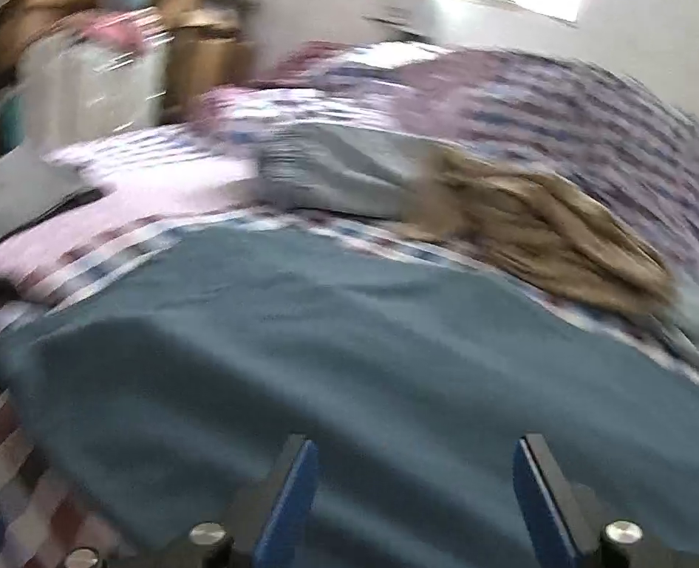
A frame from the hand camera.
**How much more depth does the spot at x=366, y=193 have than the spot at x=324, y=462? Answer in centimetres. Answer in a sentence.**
In this image, the spot at x=366, y=193 is behind the spot at x=324, y=462 by roughly 38.9 centimetres.

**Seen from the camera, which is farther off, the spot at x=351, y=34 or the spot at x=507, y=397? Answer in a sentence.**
Looking at the spot at x=351, y=34 and the spot at x=507, y=397, the one further back is the spot at x=351, y=34.

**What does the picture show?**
A gripper faces a dark grey-green cloth spread over checked fabric, with crumpled brown and grey cloths and other piled fabrics behind it.

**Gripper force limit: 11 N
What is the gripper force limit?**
The gripper force limit is 11 N.

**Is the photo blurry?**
Yes, it's blurry.

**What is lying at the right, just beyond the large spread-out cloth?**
It is a crumpled brown cloth.

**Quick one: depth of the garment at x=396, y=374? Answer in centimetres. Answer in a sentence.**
The garment at x=396, y=374 sits 26.5 centimetres from the camera.

